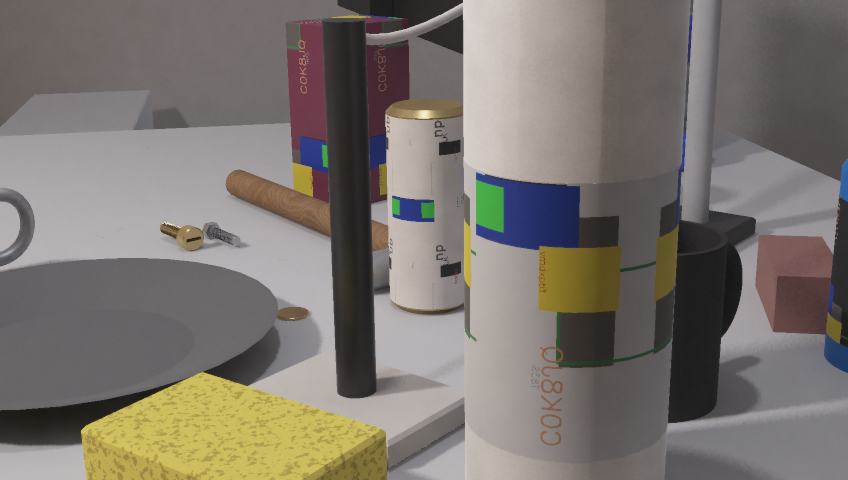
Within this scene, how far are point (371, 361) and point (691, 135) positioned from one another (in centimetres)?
38.9

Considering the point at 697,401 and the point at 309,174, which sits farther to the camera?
the point at 309,174

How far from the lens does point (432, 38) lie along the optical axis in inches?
41.86

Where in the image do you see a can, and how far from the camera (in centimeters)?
[426,204], 68.8 centimeters

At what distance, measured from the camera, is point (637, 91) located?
40.0 cm

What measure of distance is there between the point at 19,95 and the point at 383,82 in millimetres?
2941

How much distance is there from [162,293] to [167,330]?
54mm

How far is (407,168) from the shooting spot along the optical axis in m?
0.69

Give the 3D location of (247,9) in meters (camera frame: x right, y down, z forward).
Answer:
(-0.535, -0.699, 3.321)

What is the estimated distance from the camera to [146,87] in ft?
11.39

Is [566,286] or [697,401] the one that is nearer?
[566,286]

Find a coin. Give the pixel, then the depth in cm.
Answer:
(292,313), 71.4 cm

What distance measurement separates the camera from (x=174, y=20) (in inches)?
133.31

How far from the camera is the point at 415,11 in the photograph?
111.4cm

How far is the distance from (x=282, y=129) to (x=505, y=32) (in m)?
0.95

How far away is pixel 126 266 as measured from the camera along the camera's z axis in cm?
75.6

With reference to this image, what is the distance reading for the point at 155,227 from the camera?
0.92 meters

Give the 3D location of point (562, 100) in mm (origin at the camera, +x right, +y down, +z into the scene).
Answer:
(50, -51, 398)

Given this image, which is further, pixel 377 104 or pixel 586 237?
pixel 377 104
